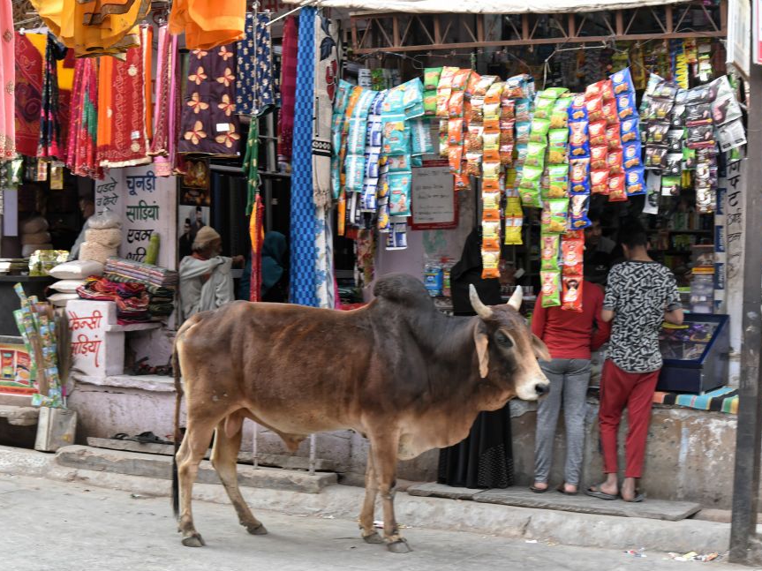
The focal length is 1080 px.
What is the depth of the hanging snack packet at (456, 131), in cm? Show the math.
Edges: (457, 117), (457, 145)
Real size ≈ 19.7 cm
Size in pixels = 145 − 117 = 28 px
Distance = focal length × real size ÷ size in pixels = 1080 × 19.7 ÷ 28 = 759.9 cm
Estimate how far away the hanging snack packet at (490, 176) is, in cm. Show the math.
Edges: (491, 162), (491, 191)
Real size ≈ 20.1 cm
Size in pixels = 191 − 162 = 29 px
Distance = focal length × real size ÷ size in pixels = 1080 × 20.1 ÷ 29 = 748.6 cm
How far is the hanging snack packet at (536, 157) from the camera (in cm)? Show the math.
Edges: (536, 142), (532, 166)
Real size ≈ 17.1 cm
Size in pixels = √((536 − 532)² + (166 − 142)²) = 24 px
Distance = focal length × real size ÷ size in pixels = 1080 × 17.1 ÷ 24 = 769.5 cm
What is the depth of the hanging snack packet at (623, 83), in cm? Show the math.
Edges: (627, 67), (634, 93)
Real size ≈ 17.9 cm
Size in pixels = √((634 − 627)² + (93 − 67)²) = 27 px
Distance = focal length × real size ÷ size in pixels = 1080 × 17.9 ÷ 27 = 716.0 cm
